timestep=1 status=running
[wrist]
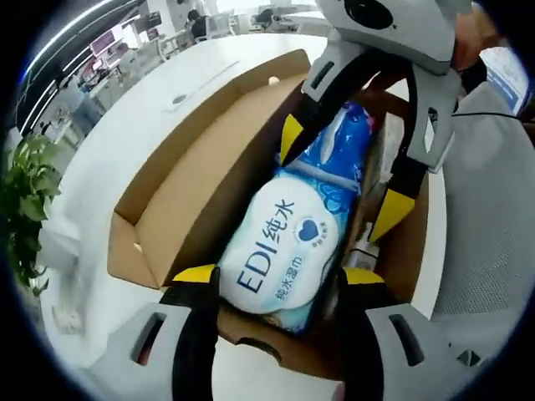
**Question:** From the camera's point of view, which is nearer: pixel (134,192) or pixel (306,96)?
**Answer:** pixel (306,96)

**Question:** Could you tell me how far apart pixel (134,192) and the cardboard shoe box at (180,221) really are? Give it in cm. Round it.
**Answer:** 13 centimetres

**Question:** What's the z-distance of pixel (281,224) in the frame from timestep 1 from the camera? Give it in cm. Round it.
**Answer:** 13 centimetres

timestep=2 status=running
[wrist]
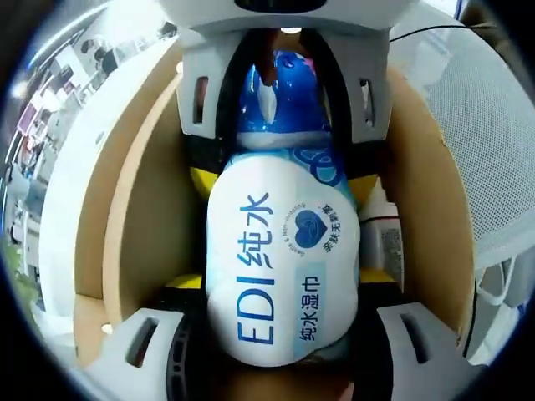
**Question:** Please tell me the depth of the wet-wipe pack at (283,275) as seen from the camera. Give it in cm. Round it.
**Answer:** 7 centimetres

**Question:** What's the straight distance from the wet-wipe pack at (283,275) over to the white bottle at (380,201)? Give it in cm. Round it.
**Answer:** 9 centimetres

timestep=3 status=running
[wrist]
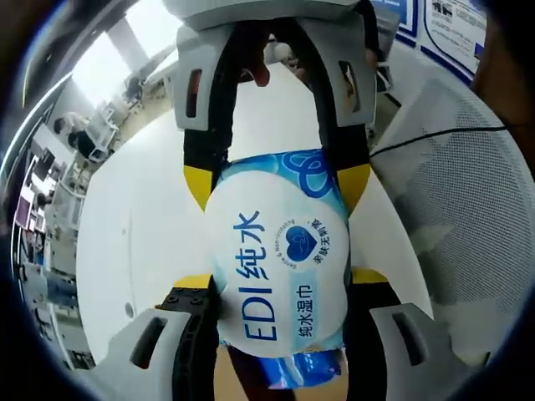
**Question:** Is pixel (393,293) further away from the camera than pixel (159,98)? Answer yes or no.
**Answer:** no

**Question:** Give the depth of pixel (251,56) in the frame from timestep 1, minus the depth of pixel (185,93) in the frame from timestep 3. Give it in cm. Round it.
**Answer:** 37 centimetres

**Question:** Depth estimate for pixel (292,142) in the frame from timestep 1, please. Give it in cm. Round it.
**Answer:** 14 centimetres

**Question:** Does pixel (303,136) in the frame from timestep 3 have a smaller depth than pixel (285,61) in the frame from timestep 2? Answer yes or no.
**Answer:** no

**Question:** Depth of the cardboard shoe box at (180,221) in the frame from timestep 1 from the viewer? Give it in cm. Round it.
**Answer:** 12 centimetres

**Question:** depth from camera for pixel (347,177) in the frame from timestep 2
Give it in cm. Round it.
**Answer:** 10 centimetres

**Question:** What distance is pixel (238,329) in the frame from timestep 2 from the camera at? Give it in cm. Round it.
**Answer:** 7 centimetres

